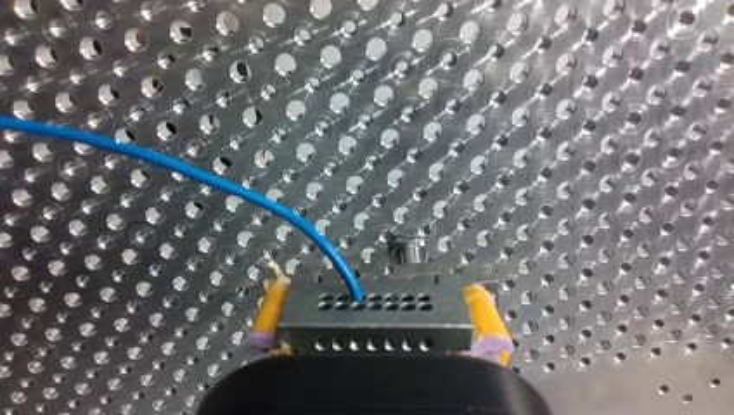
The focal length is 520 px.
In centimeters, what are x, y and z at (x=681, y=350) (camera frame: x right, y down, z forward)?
(17.9, 7.3, 29.9)

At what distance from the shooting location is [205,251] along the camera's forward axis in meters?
0.27

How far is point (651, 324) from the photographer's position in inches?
11.46

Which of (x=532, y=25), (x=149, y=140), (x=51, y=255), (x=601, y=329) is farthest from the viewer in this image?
(x=601, y=329)

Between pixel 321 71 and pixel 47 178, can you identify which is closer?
pixel 321 71

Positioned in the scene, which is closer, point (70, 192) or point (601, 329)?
point (70, 192)

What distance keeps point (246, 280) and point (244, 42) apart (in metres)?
0.12

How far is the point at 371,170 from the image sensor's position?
0.816 feet

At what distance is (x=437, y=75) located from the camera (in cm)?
23.0

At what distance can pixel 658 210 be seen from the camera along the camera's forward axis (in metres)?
0.26

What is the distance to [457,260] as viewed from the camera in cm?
27.1

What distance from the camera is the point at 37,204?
0.835 ft

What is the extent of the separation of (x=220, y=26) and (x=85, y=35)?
0.06m

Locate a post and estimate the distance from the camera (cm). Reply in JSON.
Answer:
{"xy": [407, 251], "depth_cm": 26.1}

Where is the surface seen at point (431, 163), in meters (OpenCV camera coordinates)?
(0.030, -0.028, 0.248)

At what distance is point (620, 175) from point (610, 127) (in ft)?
0.09

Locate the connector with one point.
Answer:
(373, 315)

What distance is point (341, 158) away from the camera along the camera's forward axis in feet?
0.81

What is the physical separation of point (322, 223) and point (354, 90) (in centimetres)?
6.8

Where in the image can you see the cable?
[175, 165]
